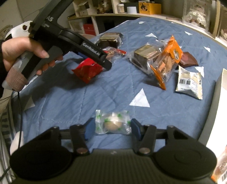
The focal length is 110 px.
Input: How far back is the surface at (99, 9) relative to the surface at (45, 96), as seen by the camera, in millimeters? Just the number.
Output: 600
Input: How far away does the brown round snack at pixel (112, 124) sit from the point where this was shot, in millimeters? Just the number.
Output: 132
Input: Tell me the distance between the brown sachet at pixel (187, 59) and the brown round snack at pixel (112, 124). Use millimeters. Just the number.
Output: 258
Input: What is the distance between the camera and the brown sachet at pixel (187, 59), in millimeters? Just the number.
Output: 222
Input: between the surface at (149, 9) and the beige sachet at pixel (189, 83) which is further from camera
Output: surface at (149, 9)
Input: the depth at the surface at (169, 65), in millimeters? Just the number.
Output: 196
